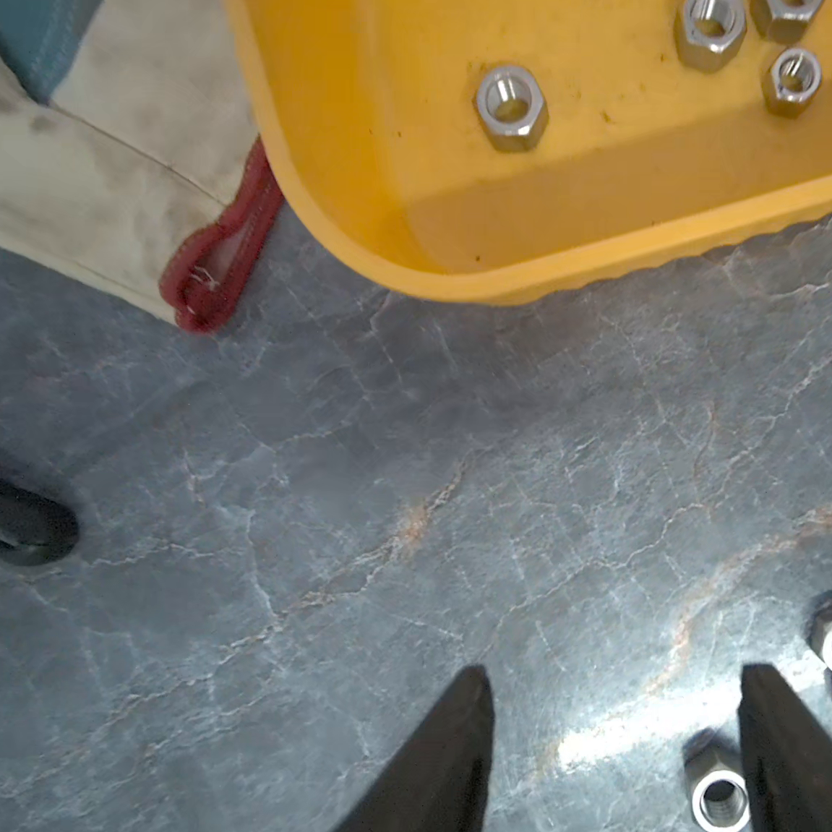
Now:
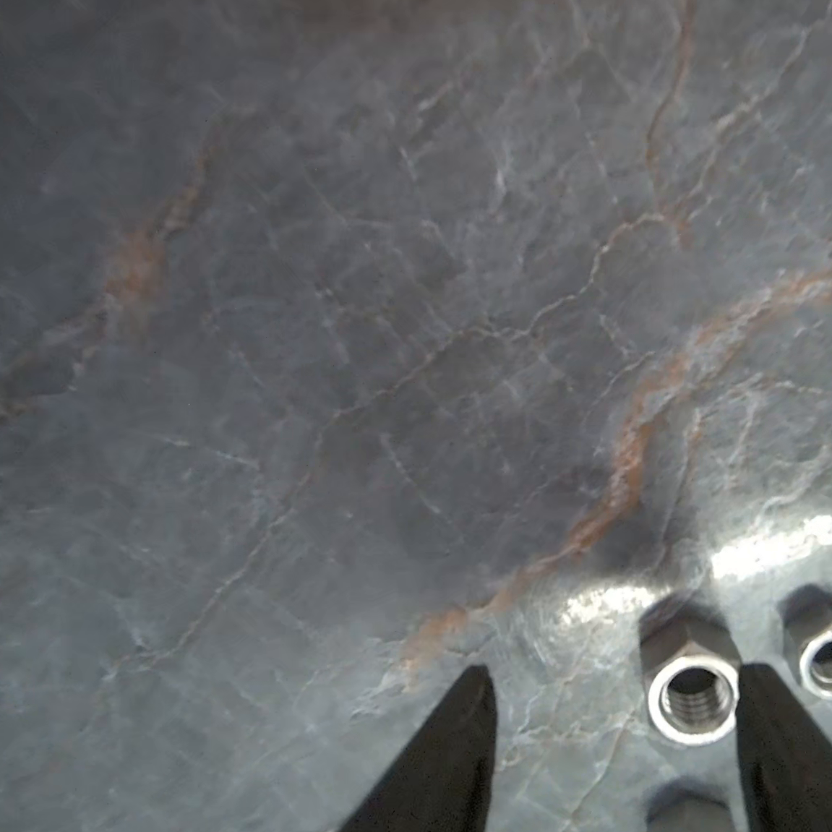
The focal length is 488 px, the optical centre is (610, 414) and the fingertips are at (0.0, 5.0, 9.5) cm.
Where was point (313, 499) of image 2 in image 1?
[491, 659]
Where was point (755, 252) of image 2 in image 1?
[752, 524]
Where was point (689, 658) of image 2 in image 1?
[717, 772]
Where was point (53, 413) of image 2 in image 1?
[349, 603]
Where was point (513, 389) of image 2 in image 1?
[615, 596]
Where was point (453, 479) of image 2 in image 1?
[576, 650]
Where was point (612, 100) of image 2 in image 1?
[676, 447]
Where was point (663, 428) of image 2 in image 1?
[701, 622]
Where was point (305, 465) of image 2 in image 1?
[489, 638]
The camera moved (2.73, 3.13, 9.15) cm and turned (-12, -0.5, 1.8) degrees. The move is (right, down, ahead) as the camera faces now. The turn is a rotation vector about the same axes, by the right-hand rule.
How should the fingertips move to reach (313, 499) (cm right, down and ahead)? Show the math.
In image 1: (491, 659)
Lens distortion: small
With the camera's turn undone = (491, 659) rotated by (12, 0.5, -1.8) degrees = (510, 544)
Shift in x = 510 - 313 = 197 px
Pixels from centre = 510 - 610 = -100 px
Depth = (focal length * move right - pixels from centre * move ahead) / shift = (488 * 2.73 - (-100) * 9.15) / 197 = (1332.24 - (-915)) / 197 = 2247.24 / 197 = 11.4 cm
Right of the camera = (x - centre x) * depth / focal length = (313 - 610) * 11.4 / 488 = -6.9 cm
Down from the camera = (y - centre y) * depth / focal length = (499 - 414) * 11.4 / 488 = 2.0 cm
Offset = (right, down, depth) - fingertips = (-6.9, 2.0, 11.4) - (0.0, 5.0, 9.5) = (-6.9, -3.0, 1.9) cm
Between the fingers? no
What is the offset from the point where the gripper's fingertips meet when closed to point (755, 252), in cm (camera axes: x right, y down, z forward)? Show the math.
In image 1: (752, 524)
Lens distortion: small, but non-square pixels can throw off triangulation
Depth ≈ 10.6 cm
Right of the camera ≈ 3.2 cm
Down from the camera ≈ -3.3 cm
Offset = (right, down, depth) - fingertips = (3.2, -3.3, 10.6) - (0.0, 5.0, 9.5) = (3.2, -8.3, 1.1) cm
Between the fingers? no
